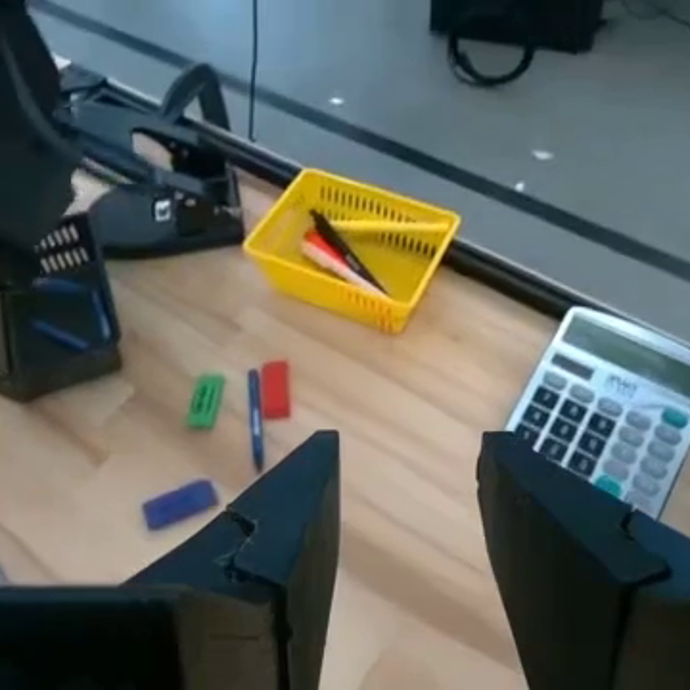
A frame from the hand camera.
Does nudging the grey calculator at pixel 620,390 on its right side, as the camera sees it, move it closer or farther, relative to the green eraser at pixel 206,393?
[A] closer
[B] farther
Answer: A
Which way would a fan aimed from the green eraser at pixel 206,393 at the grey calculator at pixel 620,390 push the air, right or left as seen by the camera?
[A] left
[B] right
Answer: B
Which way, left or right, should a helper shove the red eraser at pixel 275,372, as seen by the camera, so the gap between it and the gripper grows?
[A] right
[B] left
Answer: B
